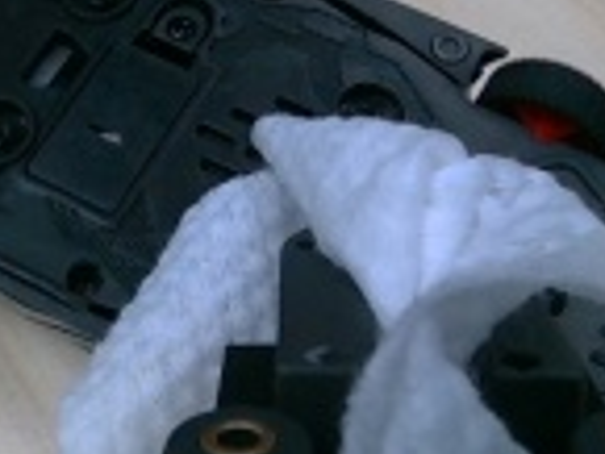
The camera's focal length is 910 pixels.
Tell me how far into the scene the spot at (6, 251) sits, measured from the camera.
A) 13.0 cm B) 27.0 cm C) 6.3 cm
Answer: A) 13.0 cm
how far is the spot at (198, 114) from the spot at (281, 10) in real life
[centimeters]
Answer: 1.8 cm.
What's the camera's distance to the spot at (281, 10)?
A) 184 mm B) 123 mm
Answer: B) 123 mm
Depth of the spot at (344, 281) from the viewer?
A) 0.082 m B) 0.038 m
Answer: A) 0.082 m
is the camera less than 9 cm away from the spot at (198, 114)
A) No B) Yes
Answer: A) No
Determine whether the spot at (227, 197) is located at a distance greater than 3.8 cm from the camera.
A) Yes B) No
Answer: A) Yes
